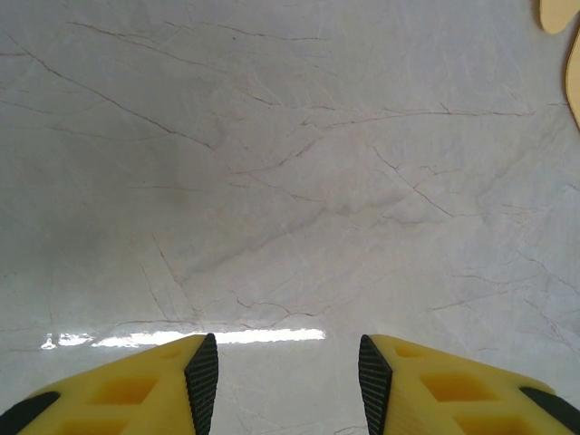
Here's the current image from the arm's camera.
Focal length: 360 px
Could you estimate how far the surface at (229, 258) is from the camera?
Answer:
Around 13.9 centimetres.
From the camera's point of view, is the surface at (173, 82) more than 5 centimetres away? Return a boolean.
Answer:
true
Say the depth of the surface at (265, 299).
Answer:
I'd estimate 14.8 centimetres.
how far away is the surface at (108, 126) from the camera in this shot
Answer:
It's roughly 11.5 centimetres from the lens.
